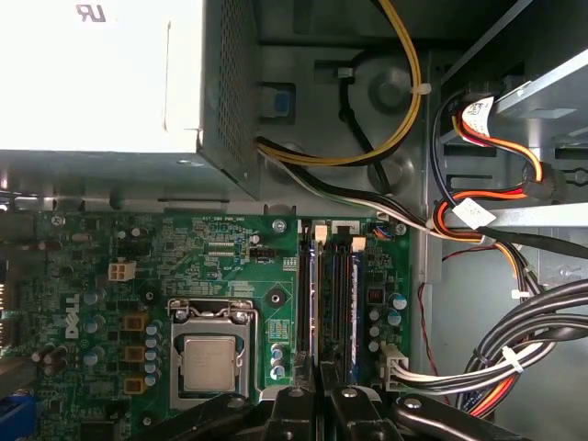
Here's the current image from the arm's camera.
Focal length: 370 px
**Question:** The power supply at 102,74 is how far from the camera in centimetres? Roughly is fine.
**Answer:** About 8 cm

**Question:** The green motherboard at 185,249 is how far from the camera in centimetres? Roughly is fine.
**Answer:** About 22 cm

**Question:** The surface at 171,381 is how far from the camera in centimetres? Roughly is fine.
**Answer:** About 21 cm

